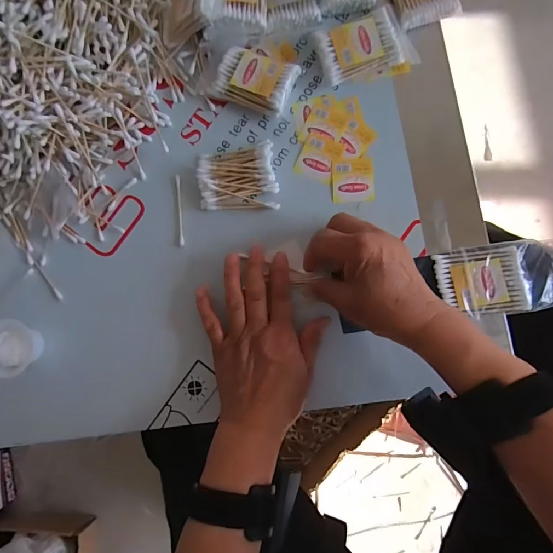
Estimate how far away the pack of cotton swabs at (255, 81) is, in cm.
38.5
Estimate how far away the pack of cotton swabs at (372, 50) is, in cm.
37.8
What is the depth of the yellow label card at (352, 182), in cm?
37.2
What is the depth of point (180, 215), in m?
0.385
